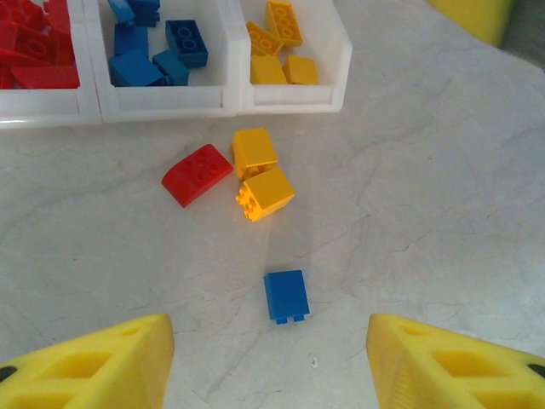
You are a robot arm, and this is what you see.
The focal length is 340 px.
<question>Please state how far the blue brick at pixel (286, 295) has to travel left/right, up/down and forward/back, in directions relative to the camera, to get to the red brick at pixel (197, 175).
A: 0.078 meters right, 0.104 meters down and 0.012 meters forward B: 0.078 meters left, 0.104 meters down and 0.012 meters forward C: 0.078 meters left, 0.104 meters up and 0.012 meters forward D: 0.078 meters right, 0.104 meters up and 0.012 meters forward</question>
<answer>C</answer>
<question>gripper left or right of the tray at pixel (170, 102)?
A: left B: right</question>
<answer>B</answer>
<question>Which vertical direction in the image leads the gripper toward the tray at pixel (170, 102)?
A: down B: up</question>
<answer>B</answer>
